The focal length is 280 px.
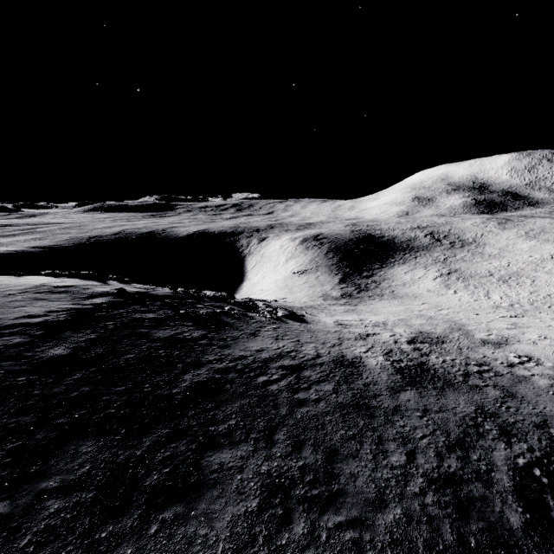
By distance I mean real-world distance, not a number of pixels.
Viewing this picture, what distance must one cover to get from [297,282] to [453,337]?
40874 millimetres

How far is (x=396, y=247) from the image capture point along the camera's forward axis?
76625 millimetres

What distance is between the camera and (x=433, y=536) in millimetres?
7465

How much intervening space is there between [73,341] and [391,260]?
222 ft

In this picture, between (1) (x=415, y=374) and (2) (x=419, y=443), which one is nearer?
(2) (x=419, y=443)

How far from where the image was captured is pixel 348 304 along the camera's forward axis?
44594mm

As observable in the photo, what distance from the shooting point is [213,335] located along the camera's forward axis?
16578mm

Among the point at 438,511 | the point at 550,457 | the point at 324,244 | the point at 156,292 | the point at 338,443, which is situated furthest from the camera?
the point at 324,244

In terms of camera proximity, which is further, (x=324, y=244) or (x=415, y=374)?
(x=324, y=244)

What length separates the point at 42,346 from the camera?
12.4 meters

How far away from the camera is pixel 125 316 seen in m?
16.9

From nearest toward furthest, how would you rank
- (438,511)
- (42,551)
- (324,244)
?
(42,551) → (438,511) → (324,244)

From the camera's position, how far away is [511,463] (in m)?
10.3

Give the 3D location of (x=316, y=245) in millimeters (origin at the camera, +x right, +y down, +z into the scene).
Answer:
(11055, -8868, 77750)

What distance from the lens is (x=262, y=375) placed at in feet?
43.6

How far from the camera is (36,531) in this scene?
616 cm

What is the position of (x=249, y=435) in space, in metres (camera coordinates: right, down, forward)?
(-0.95, 5.54, 9.66)

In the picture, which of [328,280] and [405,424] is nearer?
[405,424]

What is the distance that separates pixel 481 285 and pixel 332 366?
47.4m

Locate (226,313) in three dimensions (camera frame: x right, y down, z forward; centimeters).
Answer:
(-386, 281, 2114)

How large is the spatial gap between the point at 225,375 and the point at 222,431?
10.7ft

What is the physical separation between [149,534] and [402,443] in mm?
8747

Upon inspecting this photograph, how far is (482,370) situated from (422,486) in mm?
11312
